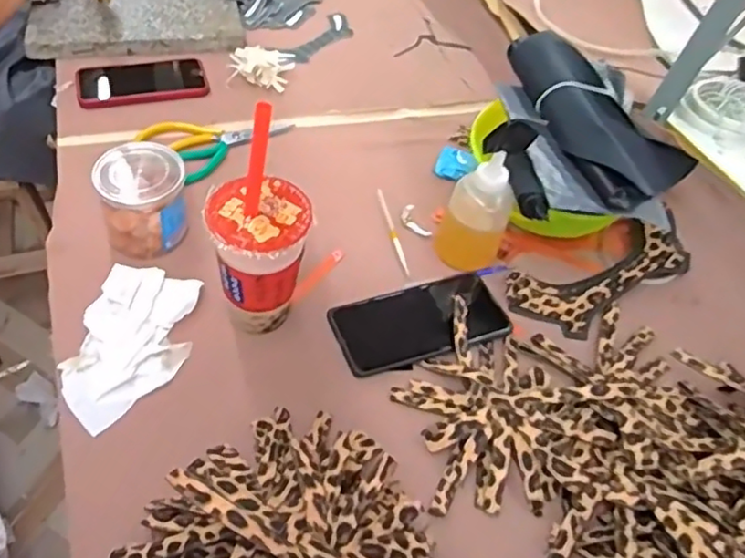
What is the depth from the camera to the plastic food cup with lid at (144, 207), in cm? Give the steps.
Opposite edges: (138, 141), (138, 259)
Real size parallel to the image plane ≈ 11.7 cm
Apparent size = 259 − 141 = 118 px
Focal length ≈ 640 px
Distance = focal length × real size ÷ apparent size = 640 × 11.7 ÷ 118 = 63.5 cm
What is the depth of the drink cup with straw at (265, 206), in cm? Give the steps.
Opposite edges: (268, 102), (250, 333)
Real size parallel to the image plane ≈ 19.2 cm
Apparent size = √((268 − 250)² + (333 − 102)²) = 232 px
Distance = focal length × real size ÷ apparent size = 640 × 19.2 ÷ 232 = 53.0 cm
